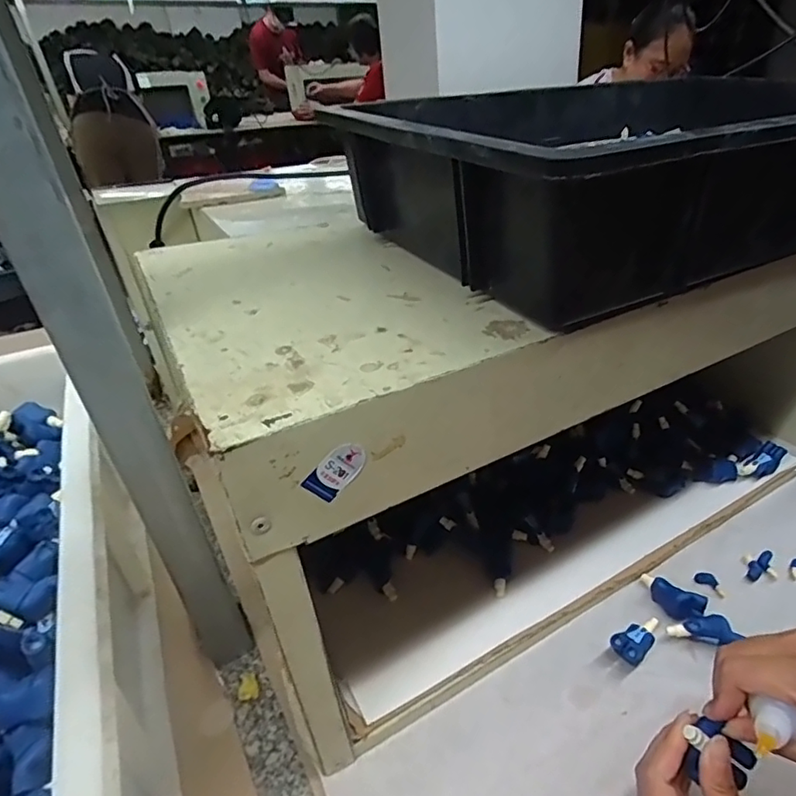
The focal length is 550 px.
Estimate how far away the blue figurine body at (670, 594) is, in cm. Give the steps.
Opposite edges: (640, 580), (706, 608)
True size: about 6.2 cm
Apparent size = sqrt((706 - 640)^2 + (608 - 580)^2) = 72 px
Distance from the camera = focal length * true size / apparent size = 550 * 6.2 / 72 = 47.4 cm
